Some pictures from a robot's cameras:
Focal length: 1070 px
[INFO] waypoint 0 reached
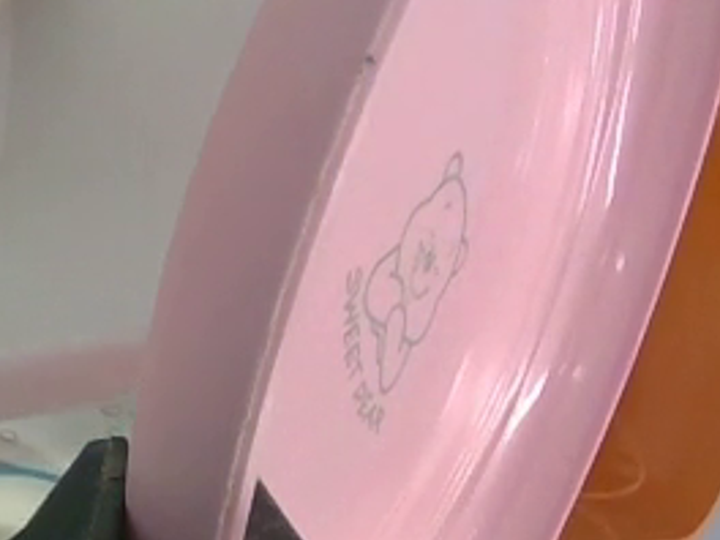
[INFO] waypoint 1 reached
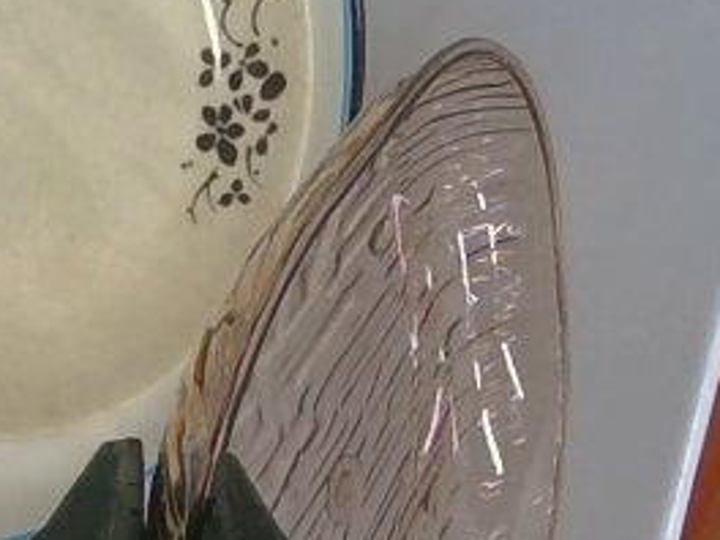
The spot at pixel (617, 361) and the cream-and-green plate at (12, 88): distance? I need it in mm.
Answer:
~173 mm.
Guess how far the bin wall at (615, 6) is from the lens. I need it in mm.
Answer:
~305 mm.
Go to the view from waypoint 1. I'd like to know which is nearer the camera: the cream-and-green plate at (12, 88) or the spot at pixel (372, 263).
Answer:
The spot at pixel (372, 263).
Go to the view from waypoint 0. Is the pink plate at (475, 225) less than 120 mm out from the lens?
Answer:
No.
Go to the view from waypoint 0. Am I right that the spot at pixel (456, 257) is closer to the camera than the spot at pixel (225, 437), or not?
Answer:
No.
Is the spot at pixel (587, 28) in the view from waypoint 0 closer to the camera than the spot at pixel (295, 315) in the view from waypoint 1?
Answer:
No.
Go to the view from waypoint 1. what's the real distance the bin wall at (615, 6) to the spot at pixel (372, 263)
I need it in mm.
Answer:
~154 mm.
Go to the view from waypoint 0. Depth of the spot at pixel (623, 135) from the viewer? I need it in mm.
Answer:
~246 mm.
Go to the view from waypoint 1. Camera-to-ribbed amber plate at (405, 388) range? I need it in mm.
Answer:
~199 mm.
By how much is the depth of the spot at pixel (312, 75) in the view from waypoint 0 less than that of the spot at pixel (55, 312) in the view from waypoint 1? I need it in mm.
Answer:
140 mm.
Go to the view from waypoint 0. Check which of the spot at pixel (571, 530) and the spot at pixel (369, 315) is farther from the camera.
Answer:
The spot at pixel (571, 530).
